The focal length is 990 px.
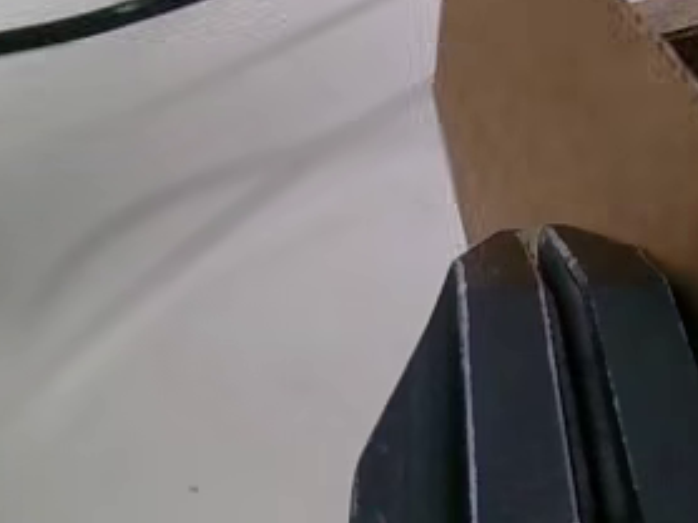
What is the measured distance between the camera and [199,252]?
0.777ft

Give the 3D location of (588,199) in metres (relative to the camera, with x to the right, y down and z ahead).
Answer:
(0.022, -0.006, 0.091)

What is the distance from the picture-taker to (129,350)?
0.227 metres

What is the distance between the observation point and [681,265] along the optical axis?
79 mm

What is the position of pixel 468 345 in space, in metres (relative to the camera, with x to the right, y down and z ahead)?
(0.009, 0.006, 0.069)

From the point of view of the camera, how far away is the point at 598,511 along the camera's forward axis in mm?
60

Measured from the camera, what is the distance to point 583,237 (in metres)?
0.077

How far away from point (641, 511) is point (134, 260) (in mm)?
197

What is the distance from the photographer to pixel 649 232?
0.082 meters

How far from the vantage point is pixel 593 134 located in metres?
0.088

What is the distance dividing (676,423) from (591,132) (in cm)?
3.5

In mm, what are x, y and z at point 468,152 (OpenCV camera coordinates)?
(15, -13, 120)

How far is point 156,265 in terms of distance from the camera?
0.239m

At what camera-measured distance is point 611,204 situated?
0.087 metres
